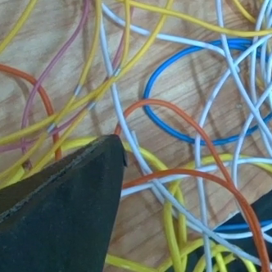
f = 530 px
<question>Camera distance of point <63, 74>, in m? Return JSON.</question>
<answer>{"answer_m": 0.186}</answer>
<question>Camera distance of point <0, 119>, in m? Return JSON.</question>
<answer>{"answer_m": 0.181}</answer>
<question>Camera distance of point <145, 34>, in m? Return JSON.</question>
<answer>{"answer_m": 0.191}</answer>
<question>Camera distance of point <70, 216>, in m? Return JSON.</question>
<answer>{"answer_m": 0.116}</answer>
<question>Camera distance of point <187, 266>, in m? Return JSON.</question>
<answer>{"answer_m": 0.202}</answer>
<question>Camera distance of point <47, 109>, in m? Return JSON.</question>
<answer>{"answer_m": 0.175}</answer>
